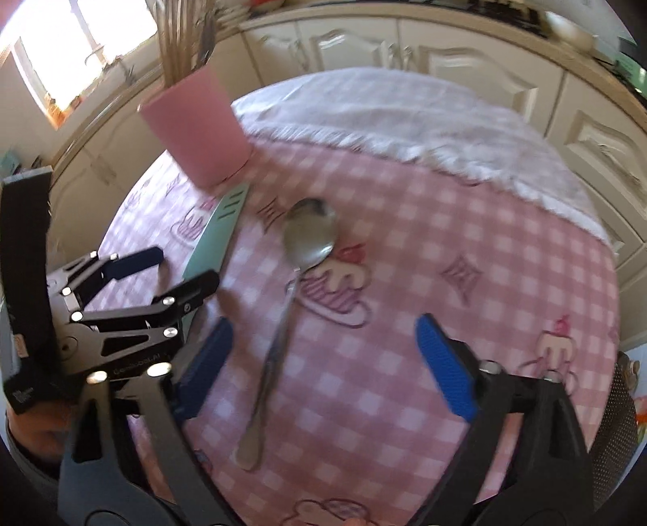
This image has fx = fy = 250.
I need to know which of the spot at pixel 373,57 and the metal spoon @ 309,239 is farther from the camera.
spot at pixel 373,57
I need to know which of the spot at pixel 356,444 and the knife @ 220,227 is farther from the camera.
knife @ 220,227
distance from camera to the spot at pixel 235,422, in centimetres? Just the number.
11.7
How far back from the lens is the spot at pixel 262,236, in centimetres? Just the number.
18.0
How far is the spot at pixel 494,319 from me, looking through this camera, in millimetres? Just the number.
117
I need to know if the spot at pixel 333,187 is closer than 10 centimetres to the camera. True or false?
false
